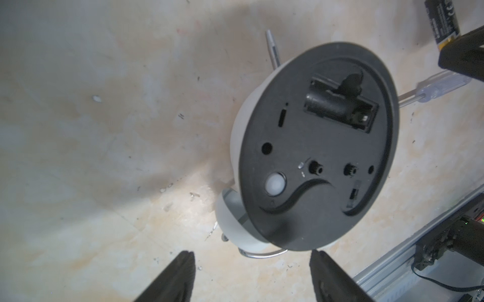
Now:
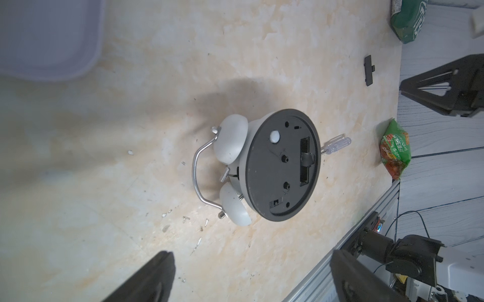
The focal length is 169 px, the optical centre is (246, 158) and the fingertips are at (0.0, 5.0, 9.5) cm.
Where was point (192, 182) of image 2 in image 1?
[197, 144]
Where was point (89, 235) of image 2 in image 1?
[67, 212]
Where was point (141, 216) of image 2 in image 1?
[131, 190]
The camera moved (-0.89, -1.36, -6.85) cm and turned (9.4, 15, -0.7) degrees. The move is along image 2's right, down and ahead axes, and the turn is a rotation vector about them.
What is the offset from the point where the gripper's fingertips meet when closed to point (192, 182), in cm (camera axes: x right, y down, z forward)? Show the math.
Match in image 1: (197, 144)
Lens distortion: small
With the camera's turn undone = (197, 144) rotated by (-9.4, -15, 0.7) degrees = (144, 171)
Disparity in x = 144 - 192 = -48 px
Pixels from centre = 144 - 246 = -102 px
Depth = (focal length * move right - pixels from centre * move ahead) / disparity = (169 * (-0.89) - (-102) * (-6.85)) / (-48) = (-150.41 - 698.7) / (-48) = -849.11 / (-48) = 17.7 cm
Right of the camera ~ -5.7 cm
Down from the camera ~ 2.3 cm
From the fingertips = (right, down, depth) - fingertips = (-5.7, 2.3, 17.7) - (0.0, 5.0, 9.5) = (-5.7, -2.7, 8.2) cm
Between the fingers? no
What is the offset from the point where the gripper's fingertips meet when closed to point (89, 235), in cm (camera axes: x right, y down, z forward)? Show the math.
Match in image 1: (67, 212)
Lens distortion: small
With the camera's turn undone = (67, 212) rotated by (-9.4, -15, 0.7) degrees = (-98, 276)
Disparity in x = -98 - 89 = -187 px
Pixels from centre = -98 - 246 = -344 px
Depth = (focal length * move right - pixels from centre * move ahead) / disparity = (169 * (-0.89) - (-344) * (-6.85)) / (-187) = (-150.41 - 2356.4) / (-187) = -2506.81 / (-187) = 13.4 cm
Right of the camera ~ -12.5 cm
Down from the camera ~ 5.8 cm
From the fingertips = (right, down, depth) - fingertips = (-12.5, 5.8, 13.4) - (0.0, 5.0, 9.5) = (-12.5, 0.8, 3.9) cm
Between the fingers? no
